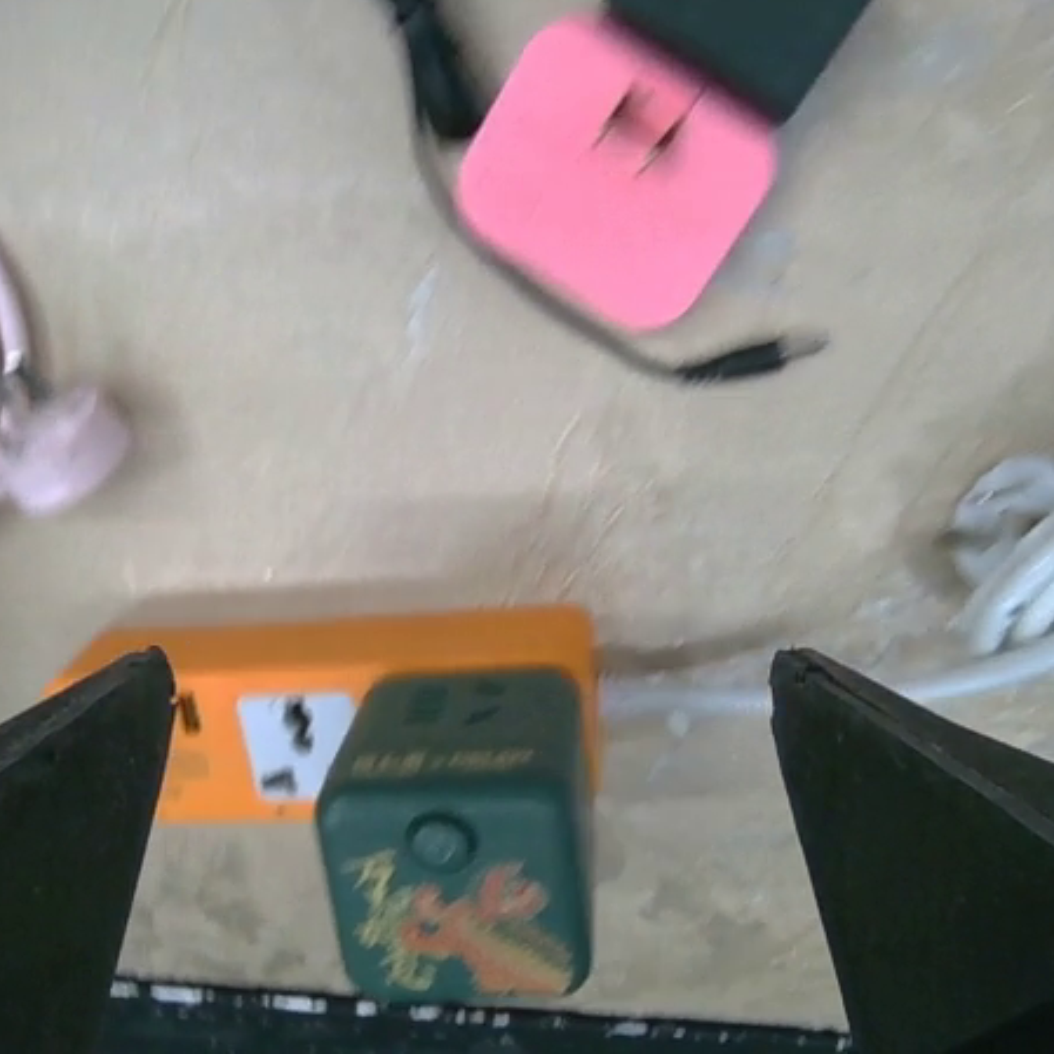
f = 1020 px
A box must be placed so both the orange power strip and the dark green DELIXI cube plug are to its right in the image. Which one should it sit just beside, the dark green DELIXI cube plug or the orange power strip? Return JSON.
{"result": "the orange power strip"}
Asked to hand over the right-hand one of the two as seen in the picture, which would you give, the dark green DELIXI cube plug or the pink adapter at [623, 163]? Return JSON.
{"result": "the pink adapter"}
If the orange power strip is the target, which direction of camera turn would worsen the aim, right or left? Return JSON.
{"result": "right"}
